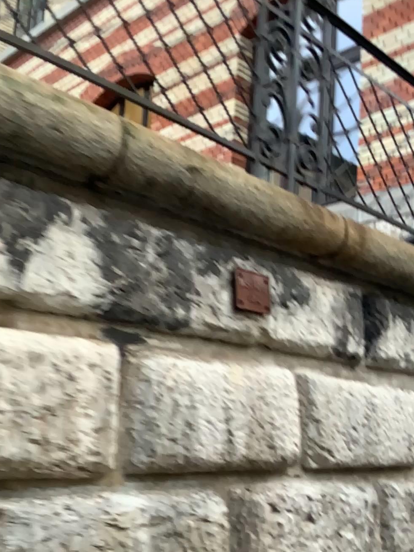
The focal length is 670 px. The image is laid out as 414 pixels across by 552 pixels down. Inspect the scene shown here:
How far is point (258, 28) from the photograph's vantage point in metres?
2.79

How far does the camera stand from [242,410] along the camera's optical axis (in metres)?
2.22

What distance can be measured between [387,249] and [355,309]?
31 centimetres

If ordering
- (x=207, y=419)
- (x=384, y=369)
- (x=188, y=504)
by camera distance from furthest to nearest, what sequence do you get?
(x=384, y=369) > (x=207, y=419) > (x=188, y=504)

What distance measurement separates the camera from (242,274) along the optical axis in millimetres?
2411

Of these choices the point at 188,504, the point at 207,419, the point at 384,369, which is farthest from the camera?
the point at 384,369

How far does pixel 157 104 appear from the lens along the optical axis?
2360 mm

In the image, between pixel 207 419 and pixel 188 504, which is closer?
pixel 188 504

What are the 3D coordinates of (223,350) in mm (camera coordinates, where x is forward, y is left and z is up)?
(2354, -58, -263)

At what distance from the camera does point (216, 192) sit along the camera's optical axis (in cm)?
222

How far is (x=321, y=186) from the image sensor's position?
119 inches

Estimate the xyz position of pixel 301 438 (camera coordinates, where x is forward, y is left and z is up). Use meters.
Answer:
(2.43, -0.35, -0.60)

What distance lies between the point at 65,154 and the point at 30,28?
437mm

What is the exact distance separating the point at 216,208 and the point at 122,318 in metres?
0.52

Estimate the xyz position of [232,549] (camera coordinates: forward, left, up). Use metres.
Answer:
(2.15, -0.08, -0.90)

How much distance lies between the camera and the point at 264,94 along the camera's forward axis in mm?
2785

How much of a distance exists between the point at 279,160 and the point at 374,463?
134cm

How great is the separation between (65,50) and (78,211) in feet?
1.78

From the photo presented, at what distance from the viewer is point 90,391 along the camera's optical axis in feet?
6.00

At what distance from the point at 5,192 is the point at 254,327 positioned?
1.01m

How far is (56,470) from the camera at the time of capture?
5.73ft

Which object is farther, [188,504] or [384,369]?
[384,369]
